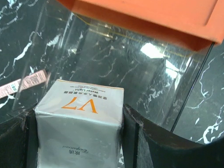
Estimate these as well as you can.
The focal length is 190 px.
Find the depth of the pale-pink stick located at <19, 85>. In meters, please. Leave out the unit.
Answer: 0.336
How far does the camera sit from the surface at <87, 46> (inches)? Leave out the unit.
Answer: 12.7
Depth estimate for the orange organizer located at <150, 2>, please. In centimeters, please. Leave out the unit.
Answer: 15.9
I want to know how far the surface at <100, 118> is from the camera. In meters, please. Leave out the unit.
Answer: 0.112
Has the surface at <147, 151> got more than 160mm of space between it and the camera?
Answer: no
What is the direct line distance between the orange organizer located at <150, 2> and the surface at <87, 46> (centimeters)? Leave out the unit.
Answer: 17.9
